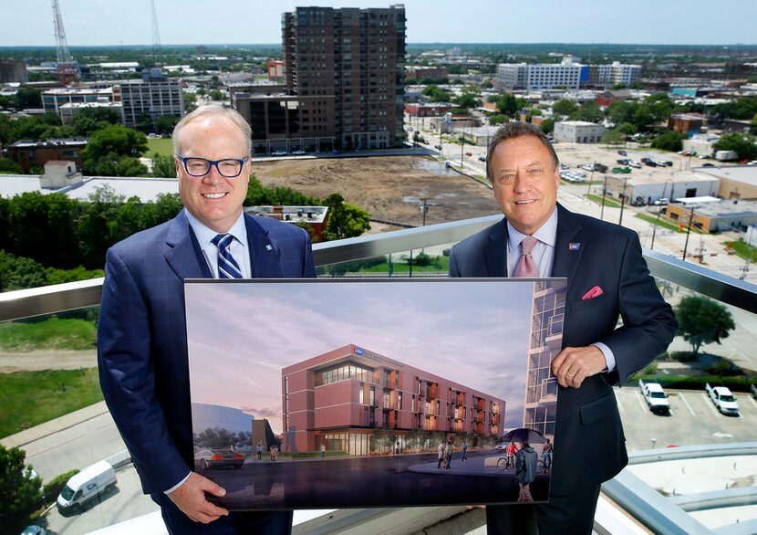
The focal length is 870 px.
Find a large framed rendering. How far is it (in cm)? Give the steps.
Location: (374, 391)
Endpoints: (191, 391), (554, 388)
Size in pixels = sqrt((554 - 191)^2 + (391 - 388)^2) = 363 px
Physical size: about 71.8 cm
Distance = focal length * physical size / size in pixels = 870 * 71.8 / 363 = 172.1 cm
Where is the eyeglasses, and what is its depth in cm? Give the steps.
Location: (219, 165)
Endpoints: (176, 156), (242, 166)
Size in pixels = sqrt((242 - 176)^2 + (166 - 156)^2) = 67 px
Physical size: about 13.4 cm
Distance = focal length * physical size / size in pixels = 870 * 13.4 / 67 = 174.0 cm
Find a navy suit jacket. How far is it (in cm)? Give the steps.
Location: (584, 328)
Endpoints: (559, 204), (611, 476)
Size in pixels = sqrt((611 - 559)^2 + (476 - 204)^2) = 277 px
Physical size: about 58.0 cm
Distance = focal length * physical size / size in pixels = 870 * 58.0 / 277 = 182.2 cm
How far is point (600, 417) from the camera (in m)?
1.860
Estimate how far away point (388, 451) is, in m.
1.738
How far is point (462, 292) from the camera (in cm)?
167.5
